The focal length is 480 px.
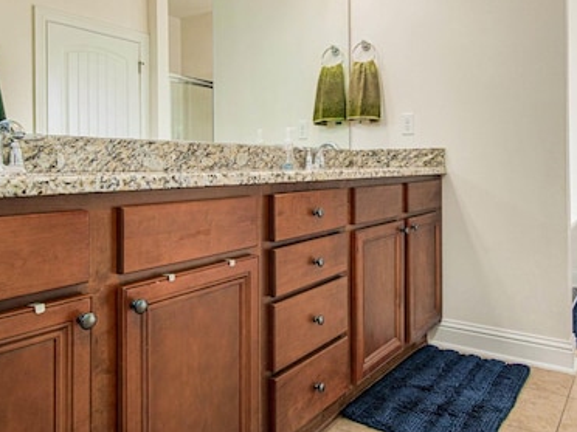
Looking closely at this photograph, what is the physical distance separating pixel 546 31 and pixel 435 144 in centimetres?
68

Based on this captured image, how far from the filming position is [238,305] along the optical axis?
1185mm

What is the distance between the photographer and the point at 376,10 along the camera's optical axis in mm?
2319

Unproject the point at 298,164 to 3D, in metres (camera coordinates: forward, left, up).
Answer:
(2.06, -0.05, 0.23)

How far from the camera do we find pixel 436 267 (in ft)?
7.16

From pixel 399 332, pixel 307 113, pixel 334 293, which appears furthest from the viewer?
pixel 307 113

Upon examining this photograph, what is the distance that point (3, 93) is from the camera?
1.25 m

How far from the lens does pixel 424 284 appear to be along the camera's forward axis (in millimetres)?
2067

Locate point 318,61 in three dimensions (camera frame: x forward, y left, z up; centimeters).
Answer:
(232, -16, 78)

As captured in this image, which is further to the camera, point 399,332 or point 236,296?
point 399,332

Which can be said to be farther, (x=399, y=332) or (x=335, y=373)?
(x=399, y=332)

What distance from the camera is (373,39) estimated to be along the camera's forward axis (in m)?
2.34

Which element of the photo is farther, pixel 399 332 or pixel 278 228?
pixel 399 332

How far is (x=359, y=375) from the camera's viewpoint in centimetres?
165

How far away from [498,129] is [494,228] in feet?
1.47

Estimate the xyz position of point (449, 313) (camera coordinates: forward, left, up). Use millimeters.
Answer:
(2248, -771, -461)

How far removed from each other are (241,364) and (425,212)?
118 cm

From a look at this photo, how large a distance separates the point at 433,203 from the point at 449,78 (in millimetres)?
599

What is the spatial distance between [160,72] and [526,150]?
5.00 ft

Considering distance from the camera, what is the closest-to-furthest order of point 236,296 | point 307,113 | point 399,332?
point 236,296 < point 399,332 < point 307,113

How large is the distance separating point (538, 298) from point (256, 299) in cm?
141

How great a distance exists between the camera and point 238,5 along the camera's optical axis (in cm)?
192

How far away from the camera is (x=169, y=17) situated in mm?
1622
